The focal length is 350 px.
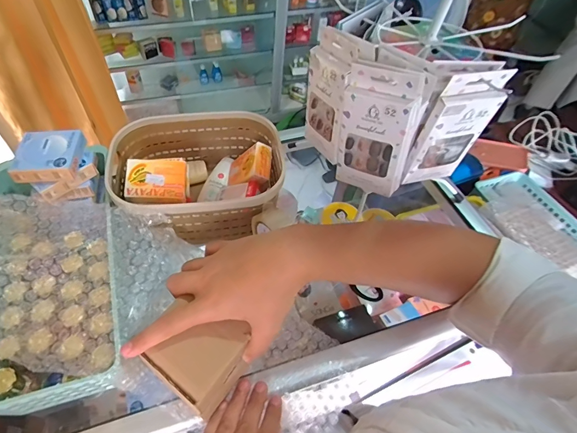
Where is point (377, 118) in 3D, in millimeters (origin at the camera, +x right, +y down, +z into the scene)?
(88, -98, 359)

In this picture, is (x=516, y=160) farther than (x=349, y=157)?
Yes

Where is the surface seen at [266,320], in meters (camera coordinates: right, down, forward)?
(-0.021, 0.091, 0.302)

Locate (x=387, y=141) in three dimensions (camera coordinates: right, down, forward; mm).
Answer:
(101, -77, 371)

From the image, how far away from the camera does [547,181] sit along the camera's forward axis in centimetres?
93.1

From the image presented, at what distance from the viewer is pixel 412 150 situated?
0.405 meters

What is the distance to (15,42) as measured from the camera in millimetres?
800

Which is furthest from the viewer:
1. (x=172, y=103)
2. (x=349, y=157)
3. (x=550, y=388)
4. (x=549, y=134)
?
(x=172, y=103)

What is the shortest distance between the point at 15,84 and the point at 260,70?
60.63 inches

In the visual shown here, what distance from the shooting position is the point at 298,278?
0.970 ft

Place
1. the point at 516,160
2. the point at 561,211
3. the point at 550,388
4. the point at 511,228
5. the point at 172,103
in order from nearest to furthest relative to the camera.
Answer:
the point at 550,388
the point at 511,228
the point at 561,211
the point at 516,160
the point at 172,103

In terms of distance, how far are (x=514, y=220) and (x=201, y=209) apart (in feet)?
1.797

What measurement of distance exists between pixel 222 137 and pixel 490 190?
24.73 inches

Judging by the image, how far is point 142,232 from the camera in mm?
378

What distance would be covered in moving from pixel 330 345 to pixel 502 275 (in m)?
0.187

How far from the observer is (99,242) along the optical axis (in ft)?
1.193

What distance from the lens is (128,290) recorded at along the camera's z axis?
330mm

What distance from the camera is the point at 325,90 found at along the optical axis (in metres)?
0.399

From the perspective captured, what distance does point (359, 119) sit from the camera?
1.213ft

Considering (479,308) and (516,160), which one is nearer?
(479,308)

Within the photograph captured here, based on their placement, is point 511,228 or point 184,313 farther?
point 511,228

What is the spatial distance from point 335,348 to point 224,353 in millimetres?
148

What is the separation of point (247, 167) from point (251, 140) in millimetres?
60
